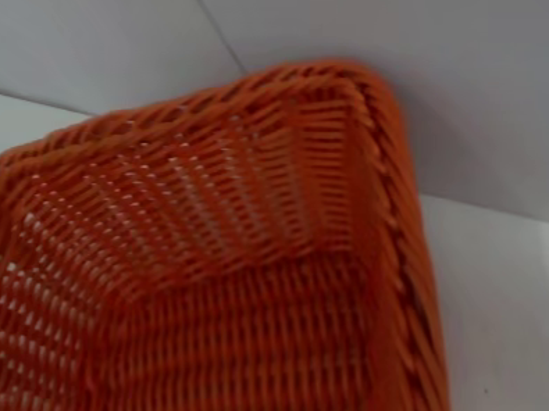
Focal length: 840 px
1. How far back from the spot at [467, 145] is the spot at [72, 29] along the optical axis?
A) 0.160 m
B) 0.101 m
B)
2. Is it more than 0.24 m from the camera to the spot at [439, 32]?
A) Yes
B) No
A)
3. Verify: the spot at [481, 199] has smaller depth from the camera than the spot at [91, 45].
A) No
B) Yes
B)
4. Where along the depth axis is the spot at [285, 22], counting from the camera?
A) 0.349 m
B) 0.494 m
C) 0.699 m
A)
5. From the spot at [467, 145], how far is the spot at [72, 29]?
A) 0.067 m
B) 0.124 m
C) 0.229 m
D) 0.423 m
C)
